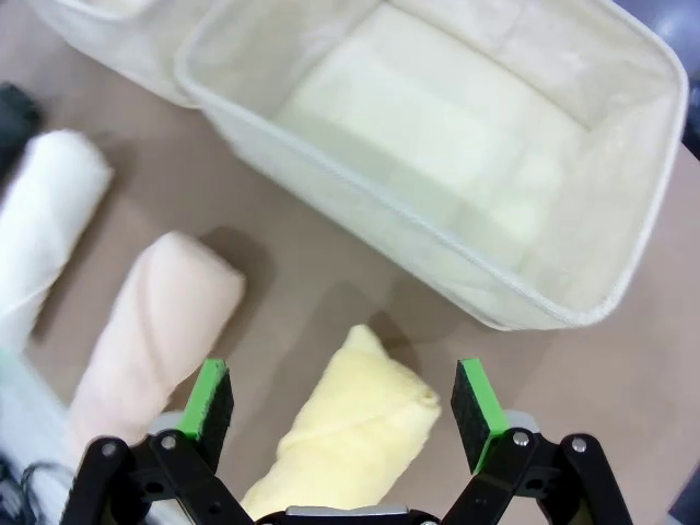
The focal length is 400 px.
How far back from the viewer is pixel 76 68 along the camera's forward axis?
0.34 meters

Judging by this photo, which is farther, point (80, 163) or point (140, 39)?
point (80, 163)

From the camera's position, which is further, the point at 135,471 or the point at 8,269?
the point at 8,269

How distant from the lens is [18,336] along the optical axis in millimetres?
286

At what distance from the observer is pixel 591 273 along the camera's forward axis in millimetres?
203

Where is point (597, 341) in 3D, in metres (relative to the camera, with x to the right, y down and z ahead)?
(0.209, 0.061, 0.287)

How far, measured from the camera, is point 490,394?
0.12 meters

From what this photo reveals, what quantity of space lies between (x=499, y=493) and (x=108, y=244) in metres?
0.36

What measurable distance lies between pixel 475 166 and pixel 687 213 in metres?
0.24

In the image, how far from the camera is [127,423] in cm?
24.1

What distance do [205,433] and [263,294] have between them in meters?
0.21

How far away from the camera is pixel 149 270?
24.5 centimetres

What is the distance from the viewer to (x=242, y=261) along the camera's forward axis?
0.31m

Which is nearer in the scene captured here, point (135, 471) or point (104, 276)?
point (135, 471)

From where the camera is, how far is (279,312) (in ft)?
1.00

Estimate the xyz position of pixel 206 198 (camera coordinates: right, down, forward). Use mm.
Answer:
(-122, -61, 316)

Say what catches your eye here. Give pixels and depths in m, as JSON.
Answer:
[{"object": "cream-peach towel", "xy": [153, 328], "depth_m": 0.241}, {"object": "yellow towel", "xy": [350, 438], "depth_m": 0.224}]

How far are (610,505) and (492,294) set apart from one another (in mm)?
156
